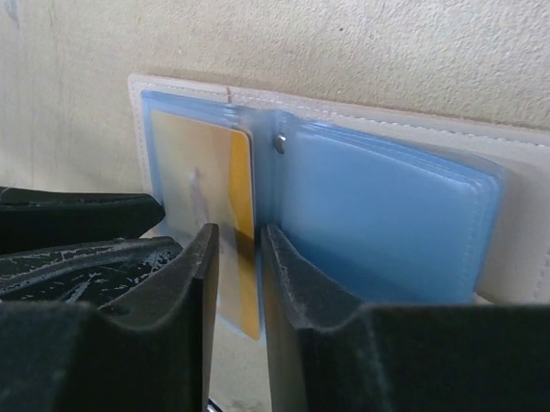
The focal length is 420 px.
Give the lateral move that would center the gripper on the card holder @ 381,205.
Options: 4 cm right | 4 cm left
4 cm right
